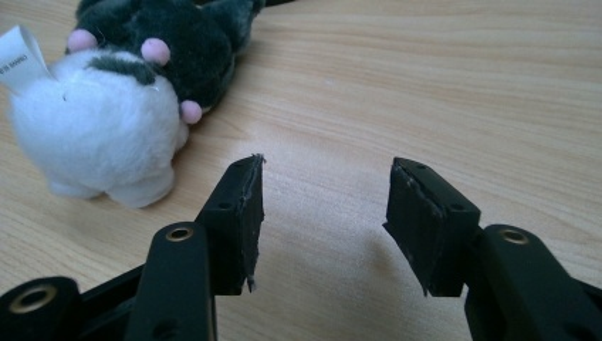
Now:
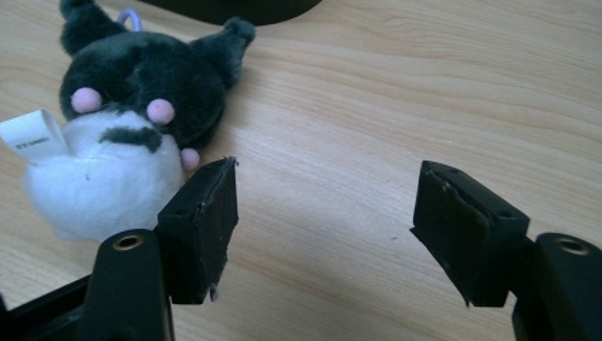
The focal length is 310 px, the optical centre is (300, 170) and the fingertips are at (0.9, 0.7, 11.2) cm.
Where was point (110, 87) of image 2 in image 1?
[106, 30]
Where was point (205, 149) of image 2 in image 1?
[213, 113]
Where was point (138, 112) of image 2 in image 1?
[133, 53]
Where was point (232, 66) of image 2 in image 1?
[238, 24]
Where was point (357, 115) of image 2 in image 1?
[378, 73]
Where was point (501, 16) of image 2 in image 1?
out of view
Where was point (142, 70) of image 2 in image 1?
[140, 16]
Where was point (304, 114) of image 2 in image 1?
[320, 76]
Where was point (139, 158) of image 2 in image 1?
[124, 85]
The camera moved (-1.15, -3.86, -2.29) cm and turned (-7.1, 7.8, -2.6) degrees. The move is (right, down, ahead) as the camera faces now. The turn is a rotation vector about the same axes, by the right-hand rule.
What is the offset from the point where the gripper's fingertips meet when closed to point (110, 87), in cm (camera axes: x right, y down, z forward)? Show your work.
Same point in image 1: (106, 30)
Lens distortion: small
With the camera's turn undone = (106, 30) rotated by (7.1, -7.8, 2.6) degrees = (32, -50)
Disparity in y = -50 − 87 = -137 px
Pixels from centre = -50 − 170 = -220 px
Depth = (focal length × move down − pixels from centre × move ahead) ÷ disparity = (310 × (-3.86) − (-220) × (-2.29)) ÷ (-137) = (-1196.6 − 503.8) ÷ (-137) = -1700.4 ÷ (-137) = 12.4 cm
Right of the camera = (x − centre x) × depth ÷ focal length = (110 − 300) × 12.4 ÷ 310 = -7.6 cm
Down from the camera = (y − centre y) × depth ÷ focal length = (87 − 170) × 12.4 ÷ 310 = -3.3 cm
From the fingertips = (right, down, depth) − fingertips = (-7.6, -3.3, 12.4) − (0.9, 0.7, 11.2) = (-8.5, -4.0, 1.2) cm
Between the fingers? no
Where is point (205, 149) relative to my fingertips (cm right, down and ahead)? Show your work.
Same point in image 1: (213, 113)
Lens distortion: small
With the camera's turn undone = (213, 113) rotated by (7.1, -7.8, 2.6) degrees = (165, 63)
Disparity in y = 63 − 149 = -86 px
Pixels from centre = 63 − 170 = -107 px
Depth = (focal length × move down − pixels from centre × move ahead) ÷ disparity = (310 × (-3.86) − (-107) × (-2.29)) ÷ (-86) = (-1196.6 − 245.03) ÷ (-86) = -1441.63 ÷ (-86) = 16.8 cm
Right of the camera = (x − centre x) × depth ÷ focal length = (205 − 300) × 16.8 ÷ 310 = -5.1 cm
Down from the camera = (y − centre y) × depth ÷ focal length = (149 − 170) × 16.8 ÷ 310 = -1.1 cm
From the fingertips = (right, down, depth) − fingertips = (-5.1, -1.1, 16.8) − (0.9, 0.7, 11.2) = (-6.0, -1.8, 5.6) cm
Between the fingers? no
